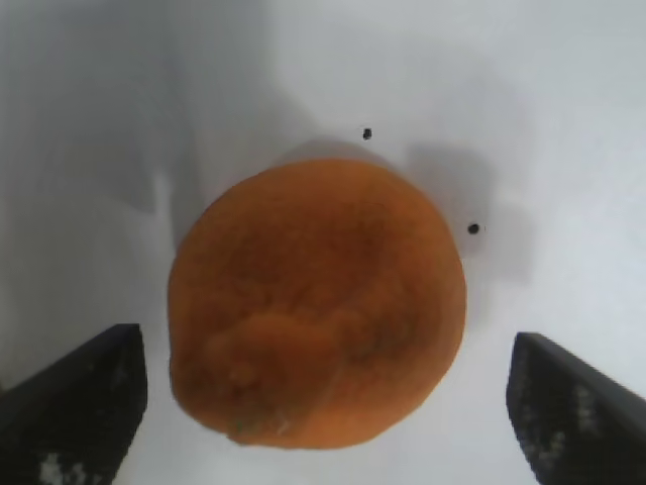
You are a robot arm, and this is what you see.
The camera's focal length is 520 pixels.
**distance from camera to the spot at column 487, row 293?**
15.6 centimetres

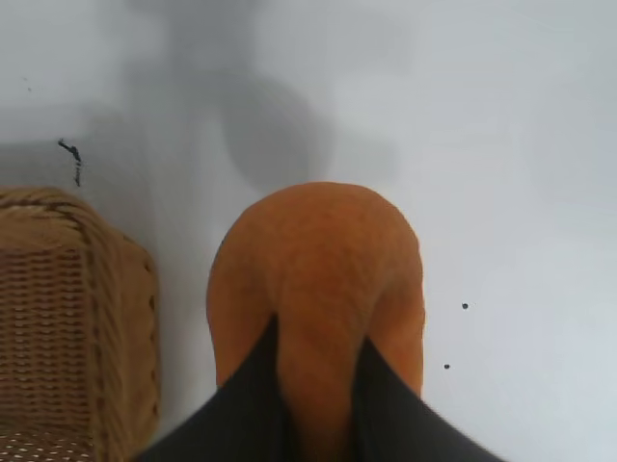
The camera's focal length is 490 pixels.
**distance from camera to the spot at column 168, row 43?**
30.3 centimetres

